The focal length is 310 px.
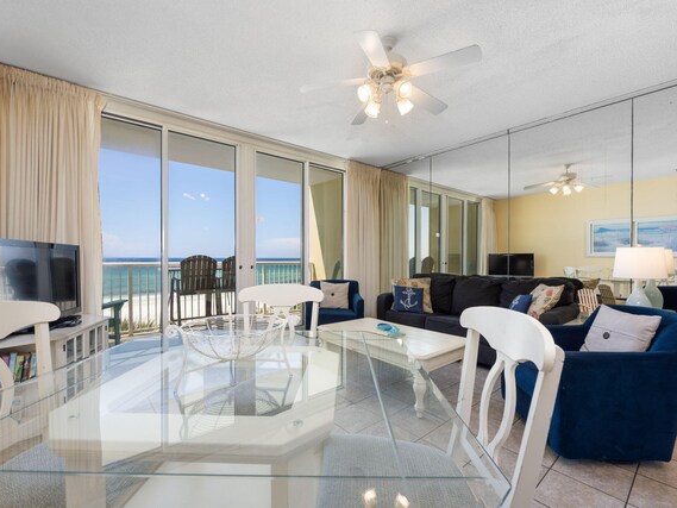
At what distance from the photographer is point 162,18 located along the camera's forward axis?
1845mm

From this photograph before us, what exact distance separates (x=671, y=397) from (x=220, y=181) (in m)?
3.93

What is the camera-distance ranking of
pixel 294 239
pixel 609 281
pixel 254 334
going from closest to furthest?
pixel 254 334 < pixel 609 281 < pixel 294 239

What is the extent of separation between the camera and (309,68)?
7.74 ft

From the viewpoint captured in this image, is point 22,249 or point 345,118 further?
point 345,118

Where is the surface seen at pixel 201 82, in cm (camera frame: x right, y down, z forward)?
(-113, -141, 254)

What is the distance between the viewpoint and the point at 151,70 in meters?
2.36

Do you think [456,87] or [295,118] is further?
[295,118]

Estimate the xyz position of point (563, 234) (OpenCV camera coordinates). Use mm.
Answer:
(2481, -210, 3478)

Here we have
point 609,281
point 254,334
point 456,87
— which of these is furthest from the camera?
point 609,281

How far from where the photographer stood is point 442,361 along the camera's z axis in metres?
2.21

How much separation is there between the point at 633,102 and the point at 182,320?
16.2 ft

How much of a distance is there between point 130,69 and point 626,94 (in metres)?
4.16

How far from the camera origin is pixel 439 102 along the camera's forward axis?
2.29 meters

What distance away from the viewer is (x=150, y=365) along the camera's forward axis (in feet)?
4.96

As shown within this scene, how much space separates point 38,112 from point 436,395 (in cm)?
336

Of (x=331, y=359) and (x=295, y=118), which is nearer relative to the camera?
(x=331, y=359)

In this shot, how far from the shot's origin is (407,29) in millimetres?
1942

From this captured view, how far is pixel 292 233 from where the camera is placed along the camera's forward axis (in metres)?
4.23

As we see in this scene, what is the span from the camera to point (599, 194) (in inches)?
124

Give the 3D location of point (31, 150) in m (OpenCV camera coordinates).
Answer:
(-2.35, -0.79, 2.34)

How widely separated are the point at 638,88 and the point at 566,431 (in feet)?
9.58

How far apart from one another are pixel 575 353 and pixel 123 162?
3.81m
